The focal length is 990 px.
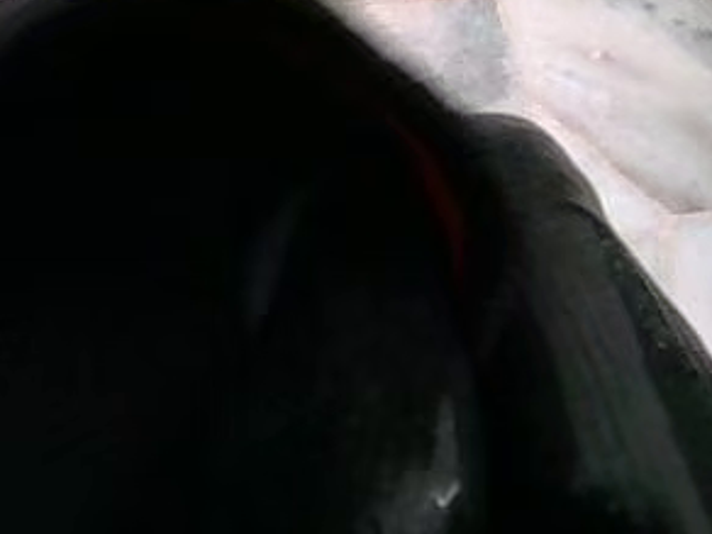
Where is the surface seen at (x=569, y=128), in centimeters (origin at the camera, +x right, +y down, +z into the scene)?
(19.4, -12.8, 91.2)

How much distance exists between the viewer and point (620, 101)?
0.924 m

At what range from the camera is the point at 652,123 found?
91.8 cm

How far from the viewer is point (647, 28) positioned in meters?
0.950

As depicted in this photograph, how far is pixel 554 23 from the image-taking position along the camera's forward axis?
0.947m

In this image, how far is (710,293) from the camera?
0.874 meters

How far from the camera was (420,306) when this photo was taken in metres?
0.062

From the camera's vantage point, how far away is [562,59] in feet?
3.067

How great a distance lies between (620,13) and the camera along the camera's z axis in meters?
0.955

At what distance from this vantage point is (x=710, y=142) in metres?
0.915
